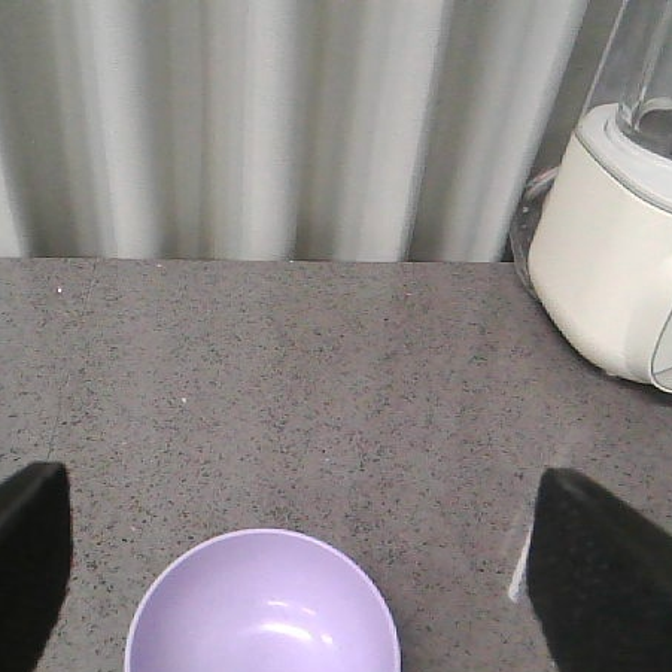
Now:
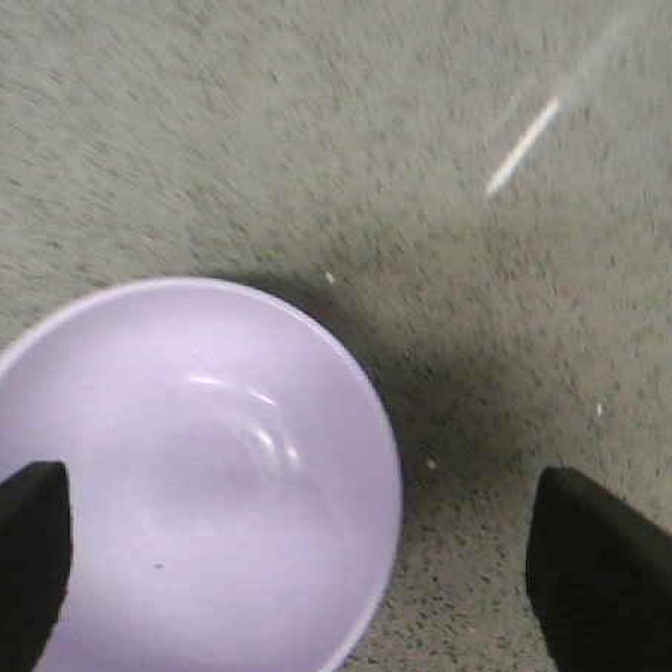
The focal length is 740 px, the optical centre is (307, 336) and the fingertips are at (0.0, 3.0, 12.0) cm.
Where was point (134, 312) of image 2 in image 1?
[224, 555]
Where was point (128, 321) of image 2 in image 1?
[220, 562]
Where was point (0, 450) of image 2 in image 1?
[148, 664]
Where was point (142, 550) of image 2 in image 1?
out of view
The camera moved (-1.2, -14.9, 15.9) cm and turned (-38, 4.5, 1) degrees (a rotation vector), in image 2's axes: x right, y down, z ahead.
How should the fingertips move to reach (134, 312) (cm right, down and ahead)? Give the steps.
In image 1: (224, 555)
Lens distortion: small
Without the rotation = (224, 555) rotated by (38, -4.5, -1) degrees = (158, 46)
Shift in y = 46 − 312 = -266 px
Pixels from centre = 46 − 336 = -290 px
Depth = (focal length × move down − pixels from centre × move ahead) ÷ shift = (740 × (-14.9) − (-290) × 15.9) ÷ (-266) = (-11026 − (-4611)) ÷ (-266) = -6415 ÷ (-266) = 24.1 cm
Right of the camera = (x − centre x) × depth ÷ focal length = (134 − 307) × 24.1 ÷ 740 = -5.6 cm
Down from the camera = (y − centre y) × depth ÷ focal length = (312 − 336) × 24.1 ÷ 740 = -0.8 cm
From the fingertips = (right, down, depth) − fingertips = (-5.6, -0.8, 24.1) − (0.0, 3.0, 12.0) = (-5.6, -3.8, 12.1) cm
Would closing now pinch that exact spot? no
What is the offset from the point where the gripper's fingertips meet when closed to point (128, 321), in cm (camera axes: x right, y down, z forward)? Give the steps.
In image 1: (220, 562)
Lens distortion: small
Without the rotation = (220, 562) rotated by (38, -4.5, -1) degrees = (155, 53)
Shift in y = 53 − 321 = -268 px
Pixels from centre = 53 − 336 = -283 px
Depth = (focal length × move down − pixels from centre × move ahead) ÷ shift = (740 × (-14.9) − (-283) × 15.9) ÷ (-268) = (-11026 − (-4499.7)) ÷ (-268) = -6526.3 ÷ (-268) = 24.4 cm
Right of the camera = (x − centre x) × depth ÷ focal length = (128 − 307) × 24.4 ÷ 740 = -5.9 cm
Down from the camera = (y − centre y) × depth ÷ focal length = (321 − 336) × 24.4 ÷ 740 = -0.5 cm
From the fingertips = (right, down, depth) − fingertips = (-5.9, -0.5, 24.4) − (0.0, 3.0, 12.0) = (-5.9, -3.5, 12.4) cm
Would closing now pinch that exact spot? no
